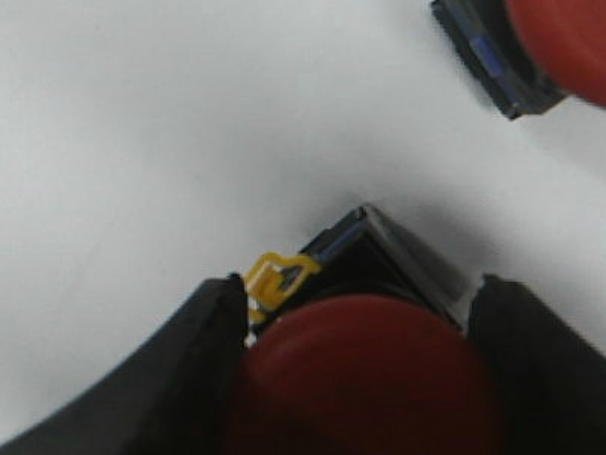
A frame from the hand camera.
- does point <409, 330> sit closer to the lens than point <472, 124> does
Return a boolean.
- true
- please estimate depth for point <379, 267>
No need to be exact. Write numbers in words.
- fourteen centimetres
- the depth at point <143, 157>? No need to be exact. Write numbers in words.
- seventeen centimetres
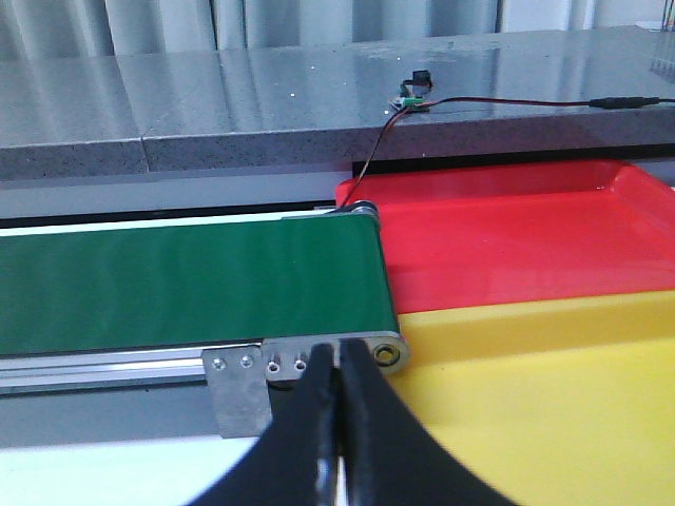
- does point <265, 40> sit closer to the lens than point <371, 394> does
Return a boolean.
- false
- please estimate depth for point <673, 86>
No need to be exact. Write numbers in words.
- sixty-one centimetres
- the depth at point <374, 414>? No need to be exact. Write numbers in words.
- eight centimetres
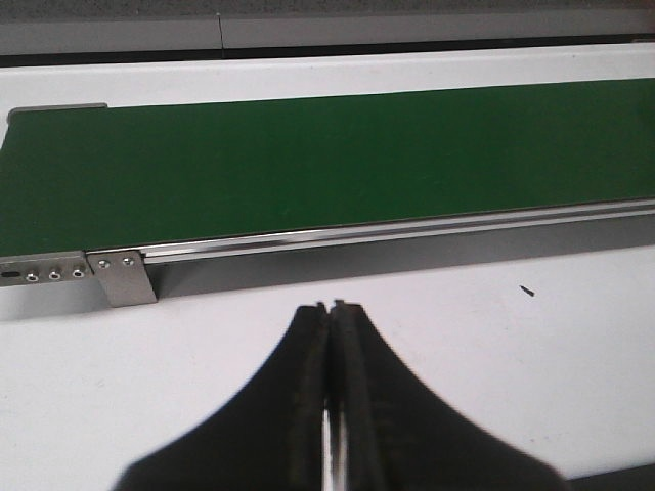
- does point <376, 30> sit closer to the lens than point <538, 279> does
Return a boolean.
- false
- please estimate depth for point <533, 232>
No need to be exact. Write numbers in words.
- forty-six centimetres
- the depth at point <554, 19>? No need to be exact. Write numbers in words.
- sixty-three centimetres
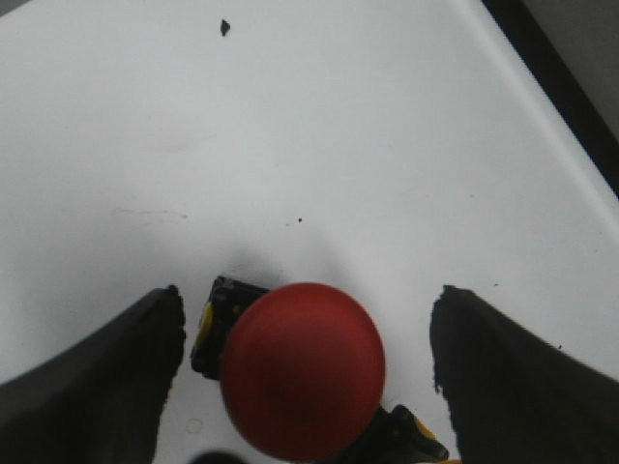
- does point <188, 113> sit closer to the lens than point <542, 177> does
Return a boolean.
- true
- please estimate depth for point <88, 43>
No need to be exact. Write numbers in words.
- seventeen centimetres
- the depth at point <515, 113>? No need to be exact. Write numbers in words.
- twenty-two centimetres
